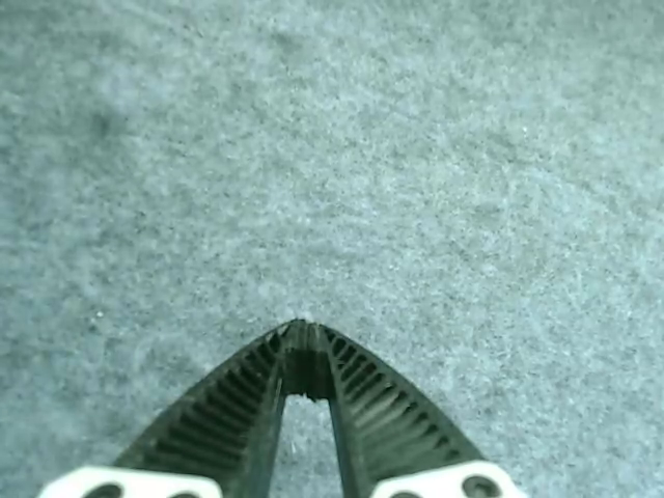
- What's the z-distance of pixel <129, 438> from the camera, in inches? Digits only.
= 4.9
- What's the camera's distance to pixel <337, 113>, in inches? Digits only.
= 6.4
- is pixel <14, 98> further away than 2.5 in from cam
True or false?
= true
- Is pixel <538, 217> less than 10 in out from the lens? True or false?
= true
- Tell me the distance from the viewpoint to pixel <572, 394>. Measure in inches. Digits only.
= 6.5
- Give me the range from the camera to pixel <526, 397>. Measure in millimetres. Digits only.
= 159
